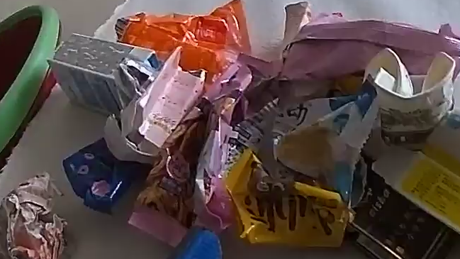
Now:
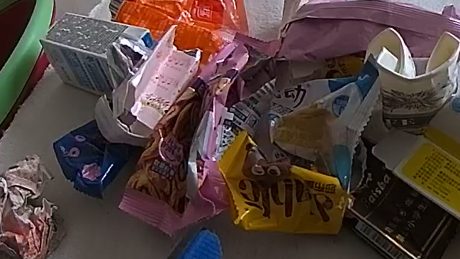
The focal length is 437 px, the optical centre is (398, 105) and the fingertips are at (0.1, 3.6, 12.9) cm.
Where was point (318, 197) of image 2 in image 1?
[321, 212]
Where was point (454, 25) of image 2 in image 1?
[450, 44]
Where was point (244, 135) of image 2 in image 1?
[248, 153]
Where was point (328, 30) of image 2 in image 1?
[328, 51]
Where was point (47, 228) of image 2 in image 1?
[58, 243]
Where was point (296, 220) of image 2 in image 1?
[300, 234]
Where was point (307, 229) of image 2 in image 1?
[311, 243]
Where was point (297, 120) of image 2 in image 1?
[299, 138]
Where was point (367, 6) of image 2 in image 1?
[365, 26]
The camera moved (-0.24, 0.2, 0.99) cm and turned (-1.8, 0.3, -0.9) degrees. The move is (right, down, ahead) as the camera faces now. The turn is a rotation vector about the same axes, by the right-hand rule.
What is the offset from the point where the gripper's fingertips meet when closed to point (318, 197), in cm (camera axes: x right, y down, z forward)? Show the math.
In image 1: (321, 212)
Lens distortion: small
With the camera's turn undone = (321, 212) rotated by (1.8, -0.3, 0.9) degrees = (318, 196)
Disparity in y = 196 - 197 = -1 px, too small to triangulate
Estimated depth: about 20.6 cm
Right of the camera: about -3.9 cm
Down from the camera: about 4.5 cm
From the fingertips = (right, down, depth) - fingertips = (-3.9, 4.5, 20.6) - (0.1, 3.6, 12.9) = (-4.0, 0.9, 7.7) cm
Between the fingers? no
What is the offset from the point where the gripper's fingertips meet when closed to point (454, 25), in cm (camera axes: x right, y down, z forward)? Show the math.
In image 1: (450, 44)
Lens distortion: small
With the camera's turn undone = (450, 44) rotated by (1.8, -0.3, 0.9) degrees = (449, 31)
Disparity in y = 31 - 25 = 6 px, too small to triangulate
Estimated depth: about 27.8 cm
Right of the camera = (x - centre x) * depth / focal length = (454 - 398) * 27.8 / 437 = 3.6 cm
Down from the camera = (y - centre y) * depth / focal length = (25 - 105) * 27.8 / 437 = -5.1 cm
From the fingertips = (right, down, depth) - fingertips = (3.6, -5.1, 27.8) - (0.1, 3.6, 12.9) = (3.5, -8.7, 14.9) cm
Between the fingers? no
